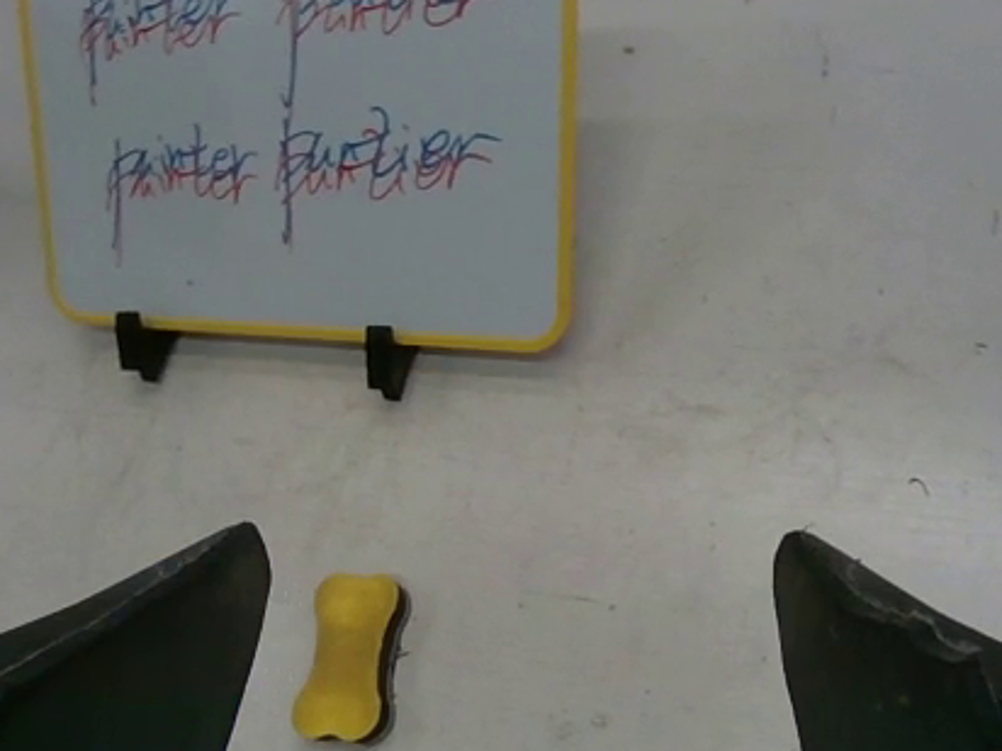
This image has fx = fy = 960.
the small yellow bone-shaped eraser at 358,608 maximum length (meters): 0.069
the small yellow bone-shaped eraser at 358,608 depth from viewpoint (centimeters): 41.8
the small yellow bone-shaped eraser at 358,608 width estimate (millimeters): 35
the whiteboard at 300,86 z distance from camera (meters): 0.451
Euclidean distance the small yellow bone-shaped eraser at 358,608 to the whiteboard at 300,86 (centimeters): 24.8
